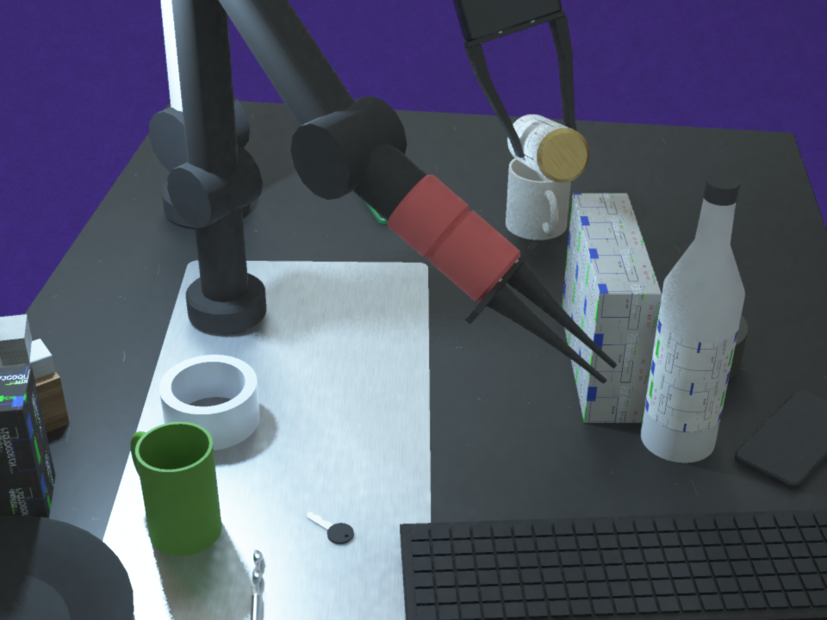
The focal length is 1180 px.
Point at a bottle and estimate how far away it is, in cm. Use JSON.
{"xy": [696, 335], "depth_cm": 110.6}
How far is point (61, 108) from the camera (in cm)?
361.3
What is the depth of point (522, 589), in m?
1.033
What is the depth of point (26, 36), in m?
4.098
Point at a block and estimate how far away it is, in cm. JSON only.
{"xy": [15, 340], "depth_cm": 116.5}
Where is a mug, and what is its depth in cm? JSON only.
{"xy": [535, 204], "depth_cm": 152.4}
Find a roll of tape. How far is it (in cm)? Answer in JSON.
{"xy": [209, 384], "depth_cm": 126.4}
